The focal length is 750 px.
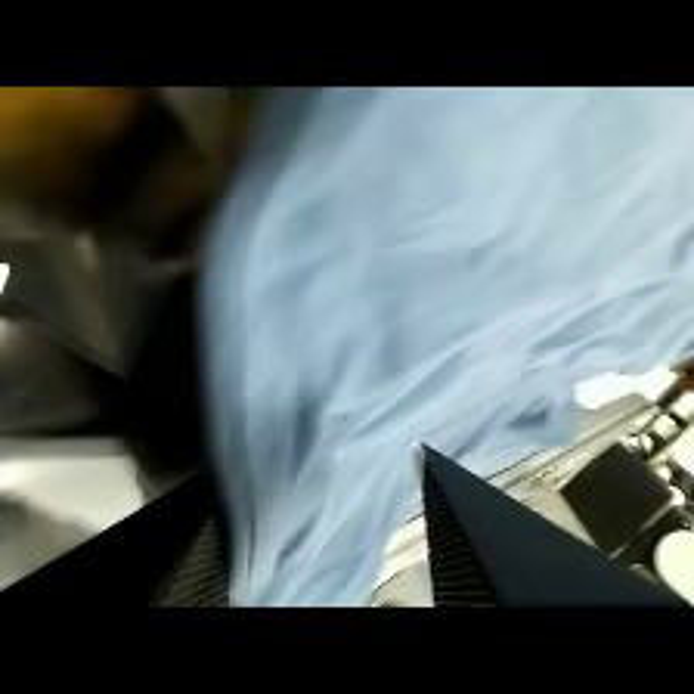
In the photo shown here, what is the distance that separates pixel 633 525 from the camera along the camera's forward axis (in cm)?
65.2

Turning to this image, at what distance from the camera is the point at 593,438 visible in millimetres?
596

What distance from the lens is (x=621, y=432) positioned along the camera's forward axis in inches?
25.75

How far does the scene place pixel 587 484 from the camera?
674mm

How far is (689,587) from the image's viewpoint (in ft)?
2.076

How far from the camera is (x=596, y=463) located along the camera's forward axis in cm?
66.9

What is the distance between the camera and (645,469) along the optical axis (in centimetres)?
66.6

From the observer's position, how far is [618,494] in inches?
26.07
